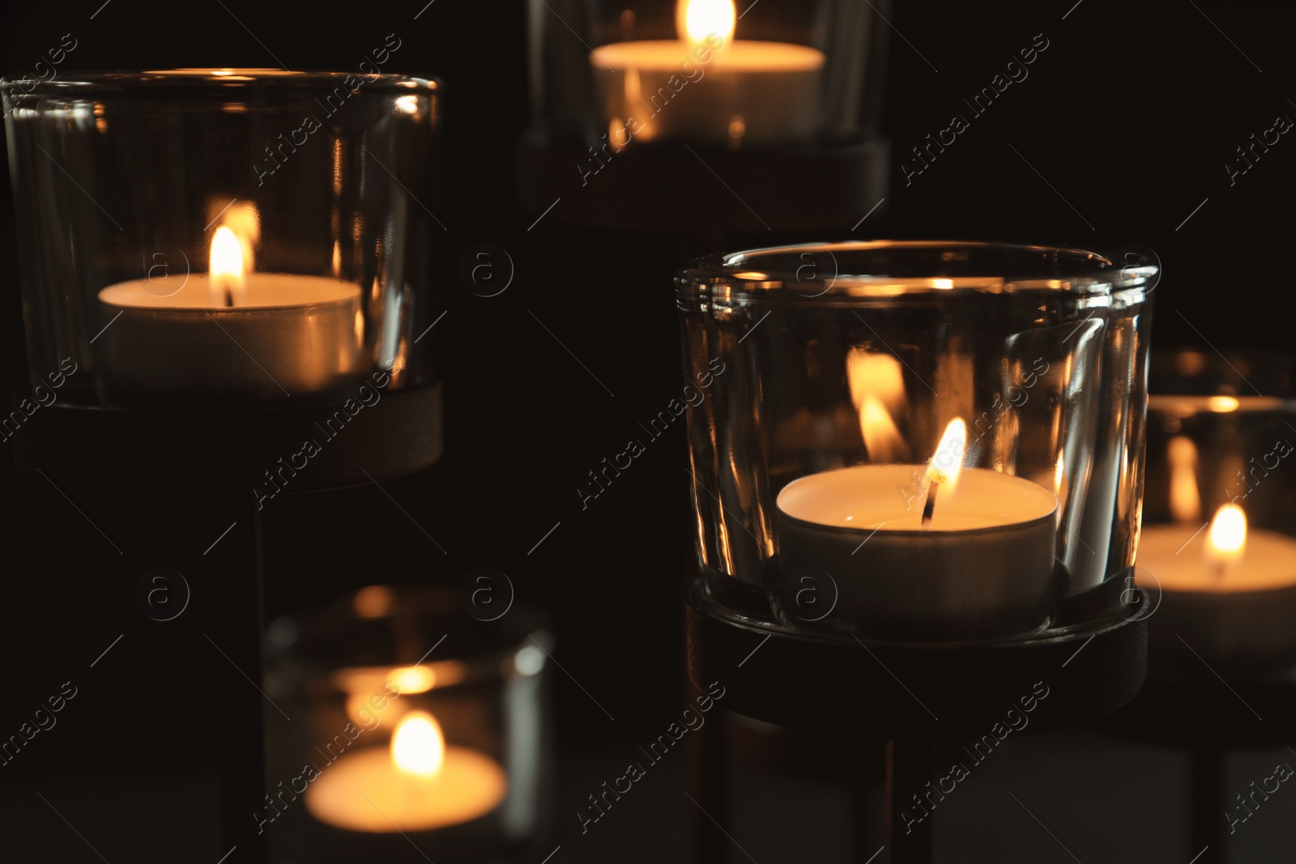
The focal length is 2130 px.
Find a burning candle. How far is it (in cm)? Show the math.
Position in the image: (924, 544)
Edge pixels: (777, 516), (1051, 565)
Size in pixels = √((1051 - 777)² + (565 - 516)²) = 278 px
True size ≈ 3.6 cm
Distance from the camera = focal length × true size / size in pixels = 2130 × 3.6 / 278 = 27.6 cm
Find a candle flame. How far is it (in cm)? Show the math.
Position in the image: (227, 268)
Edge pixels: (224, 226), (230, 304)
Size in pixels = √((230 - 224)² + (304 - 226)²) = 78 px
True size ≈ 1.2 cm
Distance from the camera = focal length × true size / size in pixels = 2130 × 1.2 / 78 = 32.8 cm
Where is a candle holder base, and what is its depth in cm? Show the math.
Position in the image: (915, 676)
Edge pixels: (690, 673), (1144, 676)
Size in pixels = √((1144 - 690)² + (676 - 673)²) = 454 px
True size ≈ 5.8 cm
Distance from the camera = focal length × true size / size in pixels = 2130 × 5.8 / 454 = 27.2 cm
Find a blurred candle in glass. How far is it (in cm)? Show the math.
Position in the image: (407, 784)
Edge pixels: (306, 797), (503, 771)
Size in pixels = √((503 - 306)² + (797 - 771)²) = 199 px
True size ≈ 4.2 cm
Distance from the camera = focal length × true size / size in pixels = 2130 × 4.2 / 199 = 45.0 cm
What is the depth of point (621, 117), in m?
0.366
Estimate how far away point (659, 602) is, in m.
0.553
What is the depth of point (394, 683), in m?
0.451
